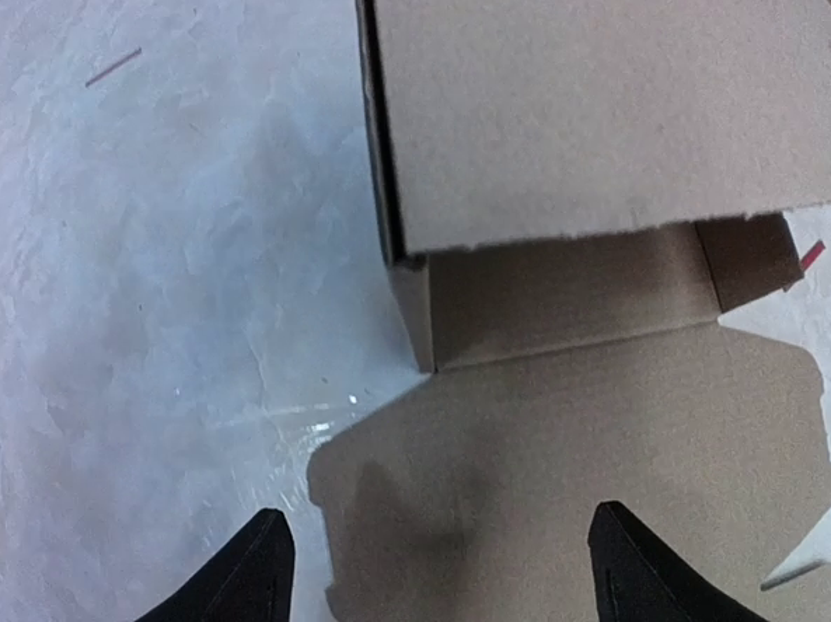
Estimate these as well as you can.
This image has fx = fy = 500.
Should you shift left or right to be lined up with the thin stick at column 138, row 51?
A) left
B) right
A

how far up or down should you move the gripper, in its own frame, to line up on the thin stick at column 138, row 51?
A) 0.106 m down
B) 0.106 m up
B

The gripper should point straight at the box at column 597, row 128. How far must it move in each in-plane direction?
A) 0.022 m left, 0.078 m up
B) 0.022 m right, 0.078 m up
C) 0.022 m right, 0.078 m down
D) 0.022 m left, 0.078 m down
B

